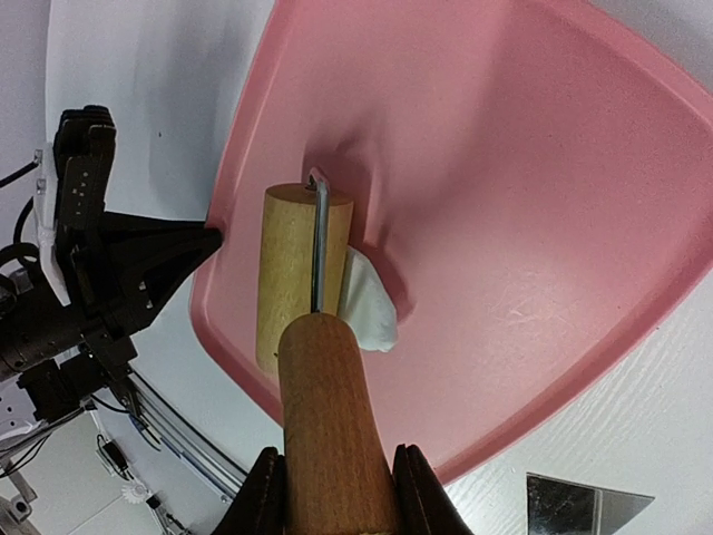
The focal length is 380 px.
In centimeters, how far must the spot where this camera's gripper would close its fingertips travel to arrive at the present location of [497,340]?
10.0

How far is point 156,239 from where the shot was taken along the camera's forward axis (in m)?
0.203

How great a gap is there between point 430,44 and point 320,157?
7.6cm

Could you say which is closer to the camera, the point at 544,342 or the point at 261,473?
the point at 261,473

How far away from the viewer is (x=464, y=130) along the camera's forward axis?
0.471 ft

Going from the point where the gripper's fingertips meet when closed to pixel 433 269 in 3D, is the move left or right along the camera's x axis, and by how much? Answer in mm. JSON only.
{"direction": "right", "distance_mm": 37}

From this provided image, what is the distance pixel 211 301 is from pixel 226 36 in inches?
7.41

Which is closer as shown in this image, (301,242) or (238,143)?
(301,242)

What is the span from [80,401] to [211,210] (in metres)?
0.436

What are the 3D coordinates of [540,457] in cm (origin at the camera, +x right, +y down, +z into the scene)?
(10.5, 10.3, 17.3)

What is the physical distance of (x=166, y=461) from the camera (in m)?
0.520

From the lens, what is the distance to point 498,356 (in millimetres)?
168

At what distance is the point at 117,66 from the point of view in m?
0.251

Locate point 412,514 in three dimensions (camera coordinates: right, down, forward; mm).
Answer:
(13, 51, 68)

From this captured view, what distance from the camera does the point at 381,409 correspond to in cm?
22.1

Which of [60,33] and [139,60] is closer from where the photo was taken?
[139,60]

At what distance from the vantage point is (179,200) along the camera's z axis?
261mm

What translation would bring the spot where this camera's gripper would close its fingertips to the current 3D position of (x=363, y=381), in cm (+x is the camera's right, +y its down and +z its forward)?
(0.2, -1.9, 1.2)

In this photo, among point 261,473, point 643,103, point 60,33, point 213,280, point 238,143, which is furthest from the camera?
point 60,33

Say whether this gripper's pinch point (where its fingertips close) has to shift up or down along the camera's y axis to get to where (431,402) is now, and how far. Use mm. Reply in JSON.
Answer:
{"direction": "down", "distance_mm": 23}

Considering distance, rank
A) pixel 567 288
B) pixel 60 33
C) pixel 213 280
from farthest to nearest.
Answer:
1. pixel 60 33
2. pixel 213 280
3. pixel 567 288

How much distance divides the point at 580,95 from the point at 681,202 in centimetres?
5.6

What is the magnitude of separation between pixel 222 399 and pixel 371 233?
0.247 m

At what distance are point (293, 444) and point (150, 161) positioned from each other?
0.262 m

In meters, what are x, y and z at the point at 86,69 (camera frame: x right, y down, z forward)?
(-0.261, -0.198, 0.285)

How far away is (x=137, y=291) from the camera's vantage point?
0.658ft

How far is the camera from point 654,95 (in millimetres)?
98
